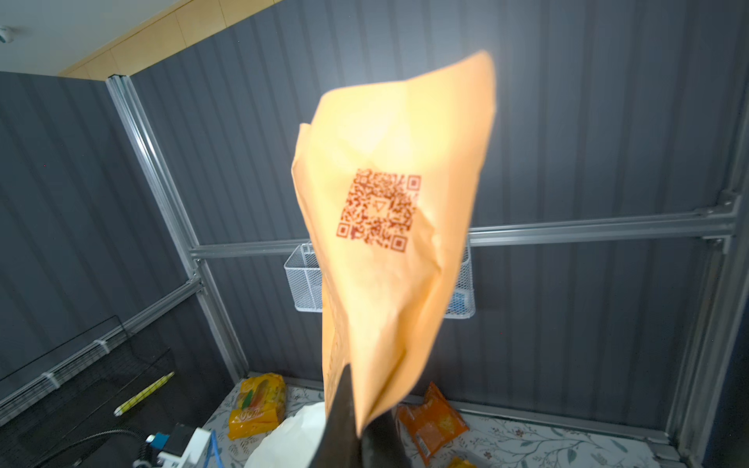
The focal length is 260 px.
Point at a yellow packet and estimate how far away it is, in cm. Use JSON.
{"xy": [256, 416], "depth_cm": 72.3}
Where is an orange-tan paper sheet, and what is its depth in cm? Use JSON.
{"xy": [393, 142], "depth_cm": 8.1}
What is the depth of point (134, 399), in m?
0.55
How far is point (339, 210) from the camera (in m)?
0.09
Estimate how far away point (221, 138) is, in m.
0.66
